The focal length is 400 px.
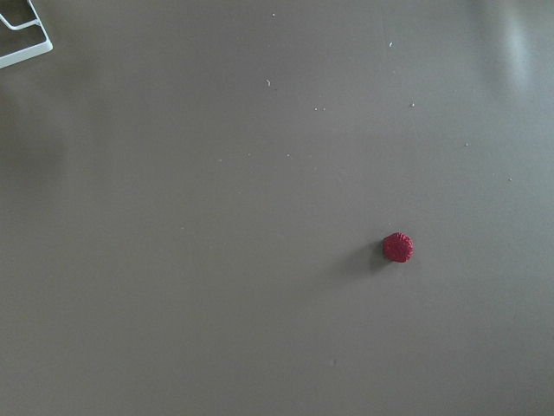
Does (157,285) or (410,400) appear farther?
(410,400)

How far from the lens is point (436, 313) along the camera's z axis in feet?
1.443

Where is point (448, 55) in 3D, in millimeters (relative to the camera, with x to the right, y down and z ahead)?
(216, -196, 507)

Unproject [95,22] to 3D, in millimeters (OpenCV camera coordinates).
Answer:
(-192, -199, 424)

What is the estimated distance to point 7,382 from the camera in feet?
1.143

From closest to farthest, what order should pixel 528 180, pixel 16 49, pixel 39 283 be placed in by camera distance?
pixel 39 283 < pixel 16 49 < pixel 528 180

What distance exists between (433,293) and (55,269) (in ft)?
1.263

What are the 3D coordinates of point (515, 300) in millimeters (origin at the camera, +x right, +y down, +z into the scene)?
(274, 103, 462)

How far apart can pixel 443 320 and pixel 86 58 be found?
469mm

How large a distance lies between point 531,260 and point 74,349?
1.648 feet

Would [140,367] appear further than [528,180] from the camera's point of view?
No

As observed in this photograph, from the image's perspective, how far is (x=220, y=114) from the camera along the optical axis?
0.432 meters

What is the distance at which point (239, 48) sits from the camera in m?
0.451

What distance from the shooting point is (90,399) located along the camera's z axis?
1.178 feet

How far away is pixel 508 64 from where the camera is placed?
524 millimetres

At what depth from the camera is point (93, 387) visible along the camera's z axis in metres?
0.361

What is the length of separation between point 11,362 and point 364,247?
35.2cm

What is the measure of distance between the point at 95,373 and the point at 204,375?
98mm

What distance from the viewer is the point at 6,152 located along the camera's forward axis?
383 millimetres

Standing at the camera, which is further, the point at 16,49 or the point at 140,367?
the point at 16,49

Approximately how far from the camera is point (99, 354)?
1.204 feet

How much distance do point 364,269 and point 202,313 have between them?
0.576 feet

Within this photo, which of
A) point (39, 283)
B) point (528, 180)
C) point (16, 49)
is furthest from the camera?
point (528, 180)
